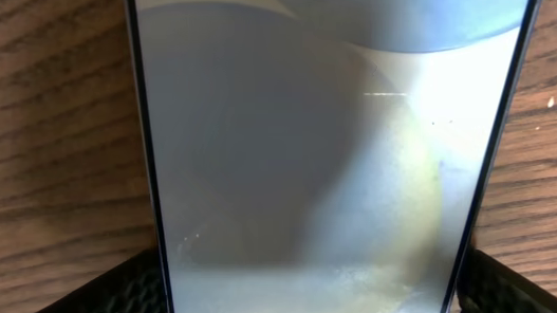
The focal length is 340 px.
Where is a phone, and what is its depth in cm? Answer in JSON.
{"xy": [327, 63], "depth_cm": 6.6}
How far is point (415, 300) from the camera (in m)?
0.090
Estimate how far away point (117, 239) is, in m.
0.095
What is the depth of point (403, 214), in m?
0.080
